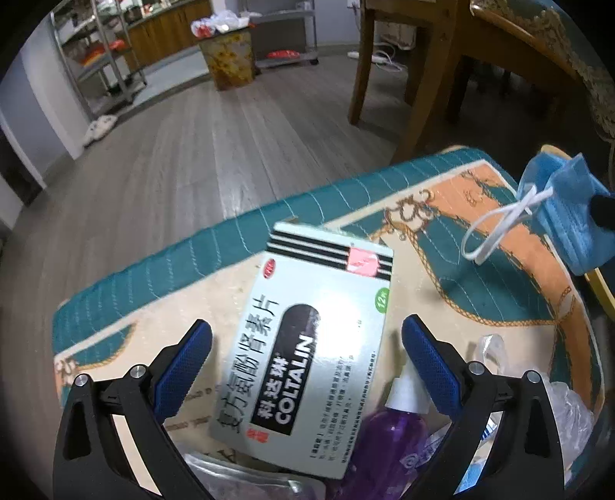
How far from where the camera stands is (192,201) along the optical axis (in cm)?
50.0

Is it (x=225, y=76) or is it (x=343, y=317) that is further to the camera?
(x=225, y=76)

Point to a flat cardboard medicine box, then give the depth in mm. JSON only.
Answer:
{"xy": [308, 354], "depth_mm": 102}

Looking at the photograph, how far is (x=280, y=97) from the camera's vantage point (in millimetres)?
736

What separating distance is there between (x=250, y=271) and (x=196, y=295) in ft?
0.13

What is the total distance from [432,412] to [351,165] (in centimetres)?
51.7

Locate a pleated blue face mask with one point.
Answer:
(565, 215)

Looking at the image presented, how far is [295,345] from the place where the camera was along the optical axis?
104 mm

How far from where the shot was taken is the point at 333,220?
15.8 cm

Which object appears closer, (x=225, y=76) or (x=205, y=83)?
(x=225, y=76)

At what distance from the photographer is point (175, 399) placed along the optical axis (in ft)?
0.22

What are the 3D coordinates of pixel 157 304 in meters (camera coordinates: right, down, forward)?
(-0.101, 0.034, 0.134)

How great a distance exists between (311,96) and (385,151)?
1.308 ft

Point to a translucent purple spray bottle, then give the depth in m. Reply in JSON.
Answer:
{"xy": [388, 442], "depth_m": 0.077}

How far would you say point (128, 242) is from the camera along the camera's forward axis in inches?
18.11

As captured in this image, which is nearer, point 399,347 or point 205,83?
point 399,347

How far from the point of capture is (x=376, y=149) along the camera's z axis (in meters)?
0.55

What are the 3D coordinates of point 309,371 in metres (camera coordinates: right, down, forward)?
(0.001, 0.053, 0.098)

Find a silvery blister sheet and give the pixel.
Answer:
(246, 481)

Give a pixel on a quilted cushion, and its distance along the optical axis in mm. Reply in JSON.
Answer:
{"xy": [192, 265], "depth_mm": 146}

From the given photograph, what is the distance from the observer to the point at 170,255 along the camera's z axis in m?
0.15

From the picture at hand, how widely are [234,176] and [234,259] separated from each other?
445 millimetres
